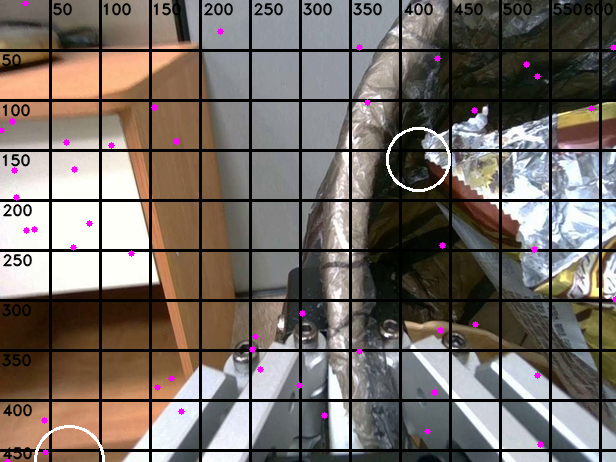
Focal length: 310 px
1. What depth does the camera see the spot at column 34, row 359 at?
21.3 inches
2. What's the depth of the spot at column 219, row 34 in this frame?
19.0 inches
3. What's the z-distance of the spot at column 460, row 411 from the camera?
3.0 inches
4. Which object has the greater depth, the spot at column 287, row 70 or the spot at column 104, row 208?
The spot at column 287, row 70
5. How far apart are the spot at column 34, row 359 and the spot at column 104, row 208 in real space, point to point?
16.0 inches
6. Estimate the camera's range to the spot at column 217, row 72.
20.1 inches
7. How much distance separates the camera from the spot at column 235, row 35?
19.0 inches
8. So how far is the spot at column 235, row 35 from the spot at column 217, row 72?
2.2 inches
